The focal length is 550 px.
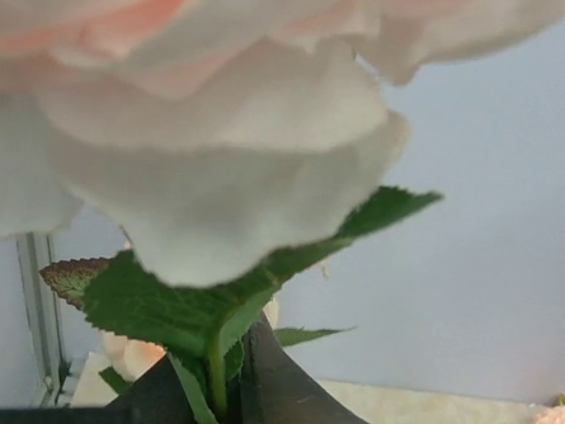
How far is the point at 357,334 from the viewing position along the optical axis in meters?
0.698

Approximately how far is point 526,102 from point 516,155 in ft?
0.179

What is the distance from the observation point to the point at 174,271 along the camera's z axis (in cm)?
6.7

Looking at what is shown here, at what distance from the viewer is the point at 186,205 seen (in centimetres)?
6.5

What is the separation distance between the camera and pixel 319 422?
7.4 cm

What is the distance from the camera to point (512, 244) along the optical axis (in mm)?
634

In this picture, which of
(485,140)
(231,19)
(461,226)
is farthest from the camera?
(461,226)

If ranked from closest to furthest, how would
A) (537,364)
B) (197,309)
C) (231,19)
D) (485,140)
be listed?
(231,19) < (197,309) < (485,140) < (537,364)

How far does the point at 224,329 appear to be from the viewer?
0.083 metres

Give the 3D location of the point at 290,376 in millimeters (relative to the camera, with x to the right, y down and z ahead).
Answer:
(1, 29, 95)

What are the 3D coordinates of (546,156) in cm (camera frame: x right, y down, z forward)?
(26.4, -5.4, 58.2)

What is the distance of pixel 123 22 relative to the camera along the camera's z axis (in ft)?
0.181

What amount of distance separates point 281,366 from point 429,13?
64 millimetres

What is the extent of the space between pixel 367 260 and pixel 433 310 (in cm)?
11.3

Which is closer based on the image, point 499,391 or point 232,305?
point 232,305

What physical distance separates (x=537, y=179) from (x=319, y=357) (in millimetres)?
334

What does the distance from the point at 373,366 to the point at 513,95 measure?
37.3 centimetres

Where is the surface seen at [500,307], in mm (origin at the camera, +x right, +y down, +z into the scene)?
(260, 116, 679)

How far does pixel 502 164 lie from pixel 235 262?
0.567 m

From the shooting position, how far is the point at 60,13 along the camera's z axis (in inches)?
2.14

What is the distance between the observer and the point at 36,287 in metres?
0.623

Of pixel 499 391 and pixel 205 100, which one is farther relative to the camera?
pixel 499 391

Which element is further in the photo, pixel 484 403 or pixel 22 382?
pixel 484 403
